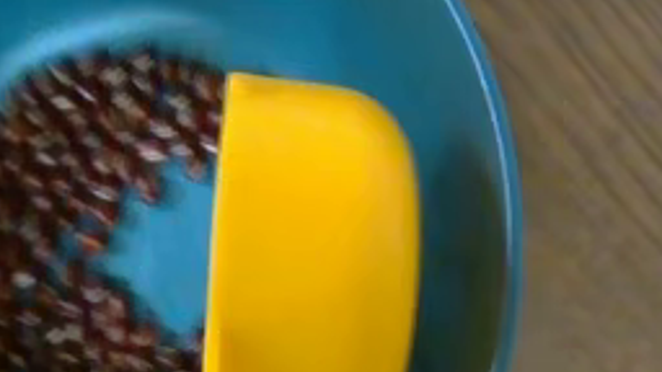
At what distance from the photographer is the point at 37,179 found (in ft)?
0.668

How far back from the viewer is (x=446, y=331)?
14.6 centimetres

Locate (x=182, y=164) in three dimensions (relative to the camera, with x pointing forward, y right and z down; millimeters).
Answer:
(202, -36, -5)

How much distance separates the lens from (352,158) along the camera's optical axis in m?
0.121

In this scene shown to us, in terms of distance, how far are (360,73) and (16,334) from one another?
0.103m

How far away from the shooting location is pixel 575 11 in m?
0.242

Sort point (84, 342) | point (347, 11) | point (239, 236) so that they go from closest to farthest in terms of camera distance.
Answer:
point (239, 236) → point (347, 11) → point (84, 342)

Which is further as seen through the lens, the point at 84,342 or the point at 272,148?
the point at 84,342

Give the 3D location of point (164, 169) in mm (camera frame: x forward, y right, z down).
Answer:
(203, -41, -4)

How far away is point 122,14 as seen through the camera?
0.206 meters

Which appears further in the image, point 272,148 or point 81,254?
point 81,254

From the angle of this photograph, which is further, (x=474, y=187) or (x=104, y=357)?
(x=104, y=357)

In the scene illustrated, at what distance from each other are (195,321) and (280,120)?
9.1 centimetres

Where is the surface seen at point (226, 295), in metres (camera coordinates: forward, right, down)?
(0.110, -0.014, 0.015)

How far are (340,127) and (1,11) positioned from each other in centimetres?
11.4

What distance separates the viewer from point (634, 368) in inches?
8.82

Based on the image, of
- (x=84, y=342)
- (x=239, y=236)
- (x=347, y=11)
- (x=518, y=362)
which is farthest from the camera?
(x=518, y=362)

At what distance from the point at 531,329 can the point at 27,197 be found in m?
0.135

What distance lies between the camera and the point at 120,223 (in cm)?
20.1

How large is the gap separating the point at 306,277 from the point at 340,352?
1.1cm

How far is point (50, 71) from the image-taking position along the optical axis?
20.8cm

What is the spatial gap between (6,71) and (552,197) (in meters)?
0.147

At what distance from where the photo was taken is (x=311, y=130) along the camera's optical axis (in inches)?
4.72
